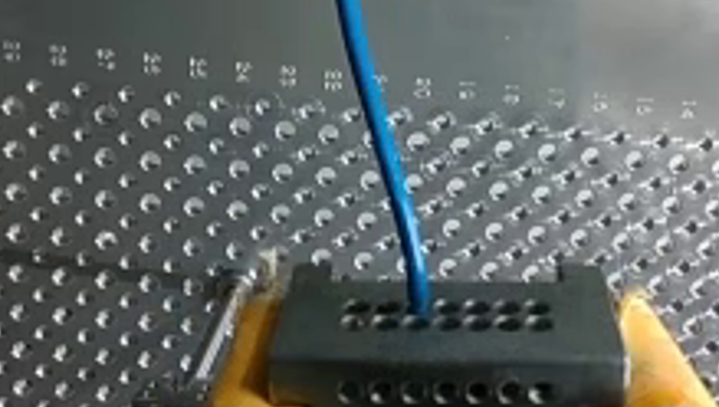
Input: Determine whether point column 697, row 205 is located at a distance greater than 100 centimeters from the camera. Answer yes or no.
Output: no
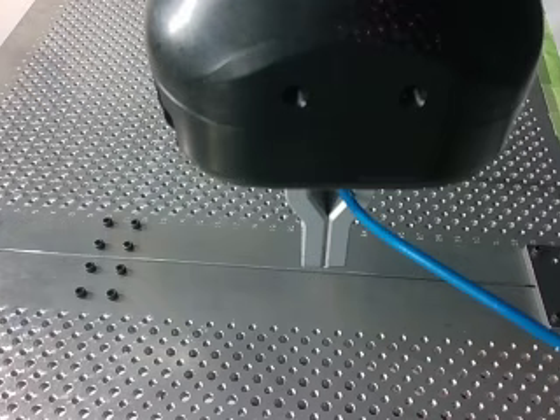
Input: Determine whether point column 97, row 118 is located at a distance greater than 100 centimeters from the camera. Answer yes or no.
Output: no
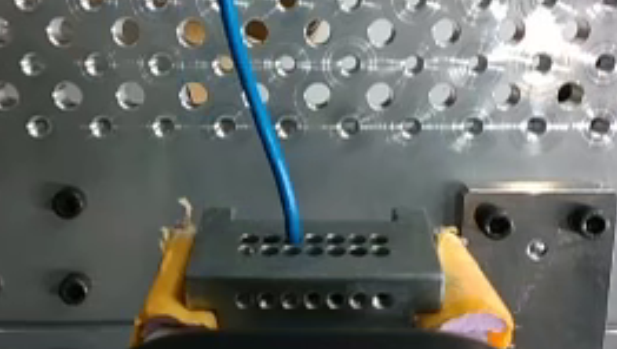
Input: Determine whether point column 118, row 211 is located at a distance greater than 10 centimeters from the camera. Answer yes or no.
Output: yes
